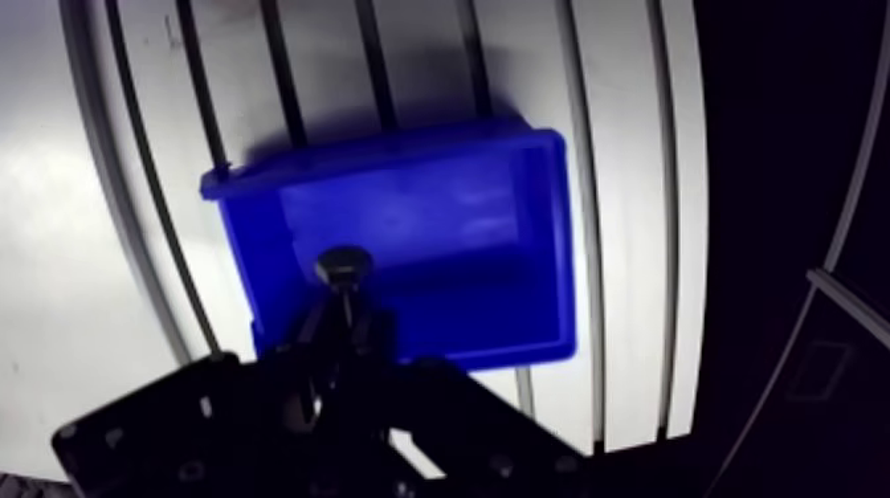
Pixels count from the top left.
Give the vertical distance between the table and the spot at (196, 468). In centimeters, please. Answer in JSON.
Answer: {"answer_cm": 20.9}
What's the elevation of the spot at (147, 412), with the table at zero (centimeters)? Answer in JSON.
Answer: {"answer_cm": 18.8}
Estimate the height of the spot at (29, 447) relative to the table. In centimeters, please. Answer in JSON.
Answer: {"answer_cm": 1.5}
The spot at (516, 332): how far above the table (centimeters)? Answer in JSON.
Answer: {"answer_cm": 6.0}
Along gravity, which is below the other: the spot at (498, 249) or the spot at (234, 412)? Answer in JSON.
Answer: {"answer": "spot at (498, 249)"}
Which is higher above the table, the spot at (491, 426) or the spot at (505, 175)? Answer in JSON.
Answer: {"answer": "spot at (491, 426)"}
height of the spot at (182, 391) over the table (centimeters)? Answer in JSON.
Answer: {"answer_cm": 17.8}
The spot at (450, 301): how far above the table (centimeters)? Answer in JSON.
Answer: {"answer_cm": 2.4}
